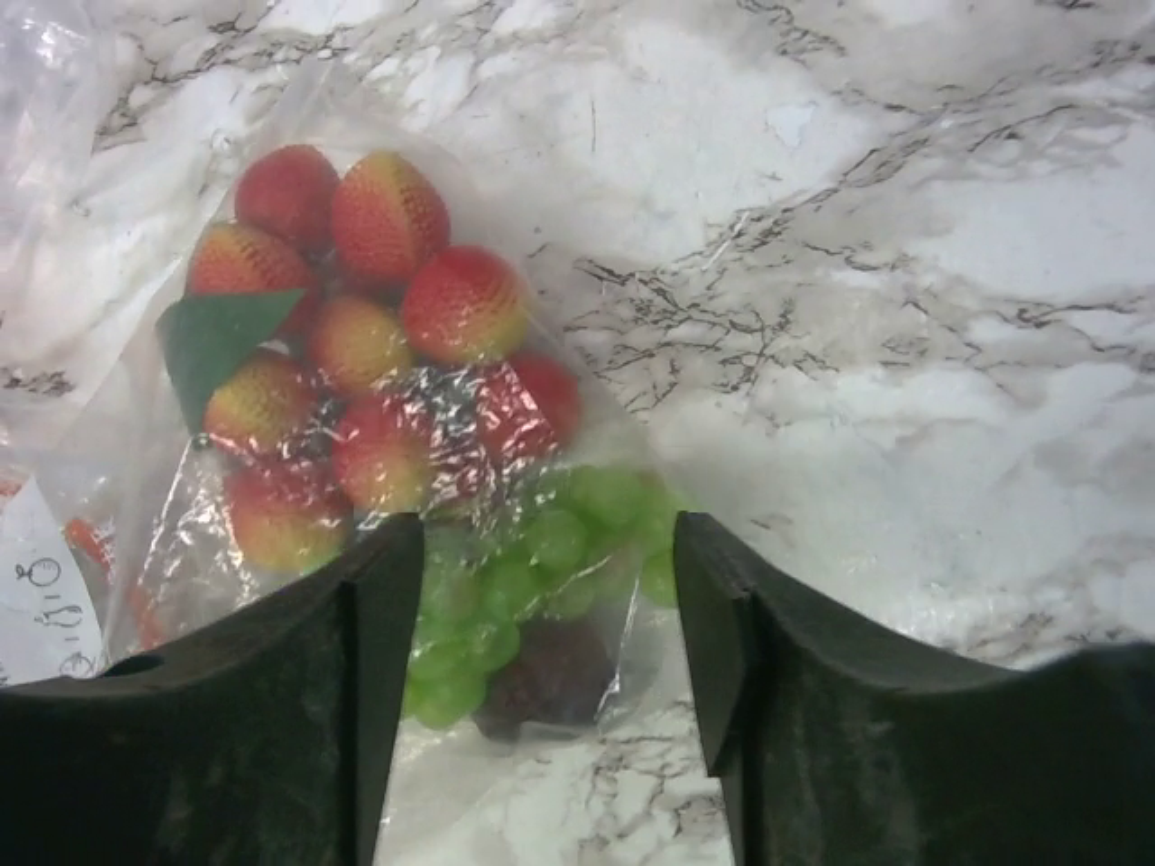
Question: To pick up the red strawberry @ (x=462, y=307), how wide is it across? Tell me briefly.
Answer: The breadth of the red strawberry @ (x=462, y=307) is about 38 mm.

